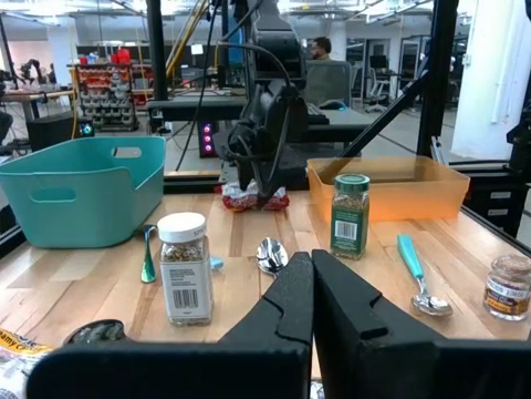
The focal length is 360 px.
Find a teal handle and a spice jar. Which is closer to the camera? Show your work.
Teal handle: at (408, 253), depth ~ 46.7 cm
Spice jar: at (185, 258), depth ~ 33.4 cm
Compare the depths: 33.4 < 46.7
Answer: spice jar
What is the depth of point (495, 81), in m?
3.42
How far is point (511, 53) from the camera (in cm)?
329.1
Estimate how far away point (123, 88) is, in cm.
456.9
